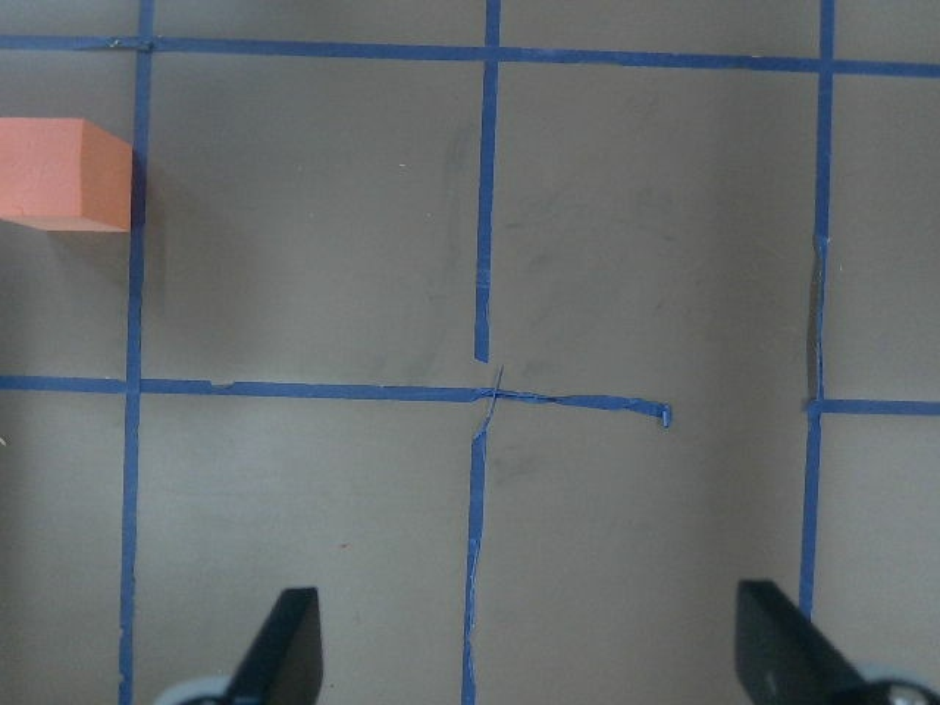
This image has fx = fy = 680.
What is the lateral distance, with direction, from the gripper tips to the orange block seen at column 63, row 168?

left 26.6 cm

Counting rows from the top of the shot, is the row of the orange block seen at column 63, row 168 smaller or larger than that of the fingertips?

smaller

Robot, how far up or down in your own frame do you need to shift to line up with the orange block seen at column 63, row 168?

up 14.5 cm

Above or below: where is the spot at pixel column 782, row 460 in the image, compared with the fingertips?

above

